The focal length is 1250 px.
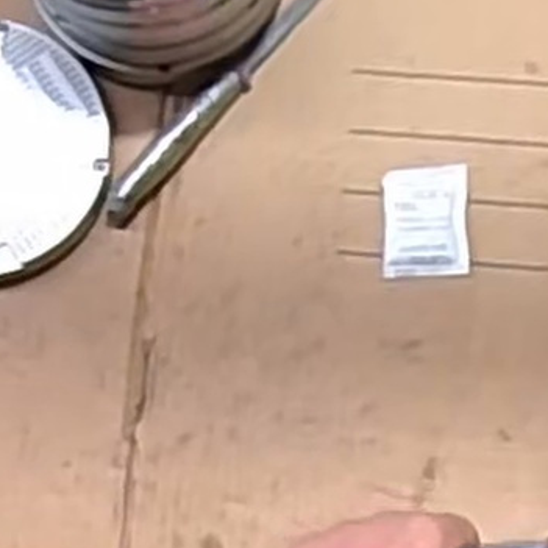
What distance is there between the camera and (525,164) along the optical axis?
662mm

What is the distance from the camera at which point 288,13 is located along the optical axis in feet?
2.24

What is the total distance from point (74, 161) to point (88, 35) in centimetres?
6.5

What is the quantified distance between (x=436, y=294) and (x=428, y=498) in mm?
105

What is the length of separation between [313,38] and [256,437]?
0.705 feet

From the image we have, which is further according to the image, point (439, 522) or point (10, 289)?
point (10, 289)

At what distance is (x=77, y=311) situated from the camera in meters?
0.65

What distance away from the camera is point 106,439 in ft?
2.09

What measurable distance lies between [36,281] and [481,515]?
0.26m

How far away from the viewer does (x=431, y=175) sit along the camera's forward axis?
2.166 feet

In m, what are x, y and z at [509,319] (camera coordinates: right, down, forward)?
(0.121, 0.024, 0.646)

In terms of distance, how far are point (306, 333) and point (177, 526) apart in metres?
0.12

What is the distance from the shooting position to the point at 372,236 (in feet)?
2.16

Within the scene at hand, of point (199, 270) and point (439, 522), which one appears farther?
point (199, 270)

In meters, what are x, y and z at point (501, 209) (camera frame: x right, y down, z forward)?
(0.117, -0.032, 0.658)

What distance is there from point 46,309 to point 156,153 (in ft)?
0.33

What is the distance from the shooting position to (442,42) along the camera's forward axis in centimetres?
67.9

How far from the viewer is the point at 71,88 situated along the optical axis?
66.1 cm

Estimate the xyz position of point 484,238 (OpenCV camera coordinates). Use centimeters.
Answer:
(10.8, -1.8, 65.4)

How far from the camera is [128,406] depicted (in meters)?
0.64
